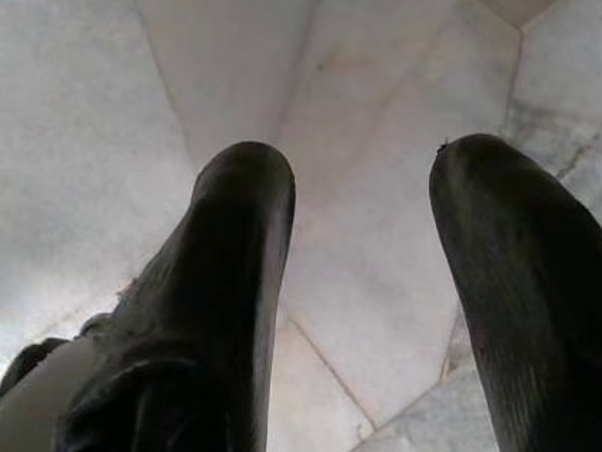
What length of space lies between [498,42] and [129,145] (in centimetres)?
42.4

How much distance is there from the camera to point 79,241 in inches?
24.12

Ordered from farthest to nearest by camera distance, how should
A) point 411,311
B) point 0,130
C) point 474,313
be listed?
point 411,311 → point 0,130 → point 474,313

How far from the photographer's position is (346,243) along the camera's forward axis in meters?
0.647

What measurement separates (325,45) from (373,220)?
19.9cm

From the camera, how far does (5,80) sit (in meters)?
0.600

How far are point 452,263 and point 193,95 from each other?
56.3cm

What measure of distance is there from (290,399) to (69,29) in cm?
46.3

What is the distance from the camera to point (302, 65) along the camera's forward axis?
63.2cm

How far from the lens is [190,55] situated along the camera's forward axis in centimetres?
61.8

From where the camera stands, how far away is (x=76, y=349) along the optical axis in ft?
0.859

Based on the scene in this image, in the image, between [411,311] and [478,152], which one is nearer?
[478,152]

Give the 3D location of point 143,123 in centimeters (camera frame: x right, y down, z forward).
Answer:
(-16.3, -10.7, 61.5)

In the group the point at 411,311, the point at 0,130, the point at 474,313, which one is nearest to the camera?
the point at 474,313

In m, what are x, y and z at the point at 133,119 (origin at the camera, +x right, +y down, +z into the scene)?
(-0.173, -0.111, 0.614)

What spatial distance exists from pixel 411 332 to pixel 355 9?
14.39 inches

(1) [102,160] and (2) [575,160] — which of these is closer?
(1) [102,160]

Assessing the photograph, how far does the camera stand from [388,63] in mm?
643

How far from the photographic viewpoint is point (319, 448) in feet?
2.221

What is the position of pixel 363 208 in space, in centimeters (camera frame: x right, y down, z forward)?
(7.0, -2.0, 64.5)

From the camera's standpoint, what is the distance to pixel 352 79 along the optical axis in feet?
2.094

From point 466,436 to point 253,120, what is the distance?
44.3 centimetres
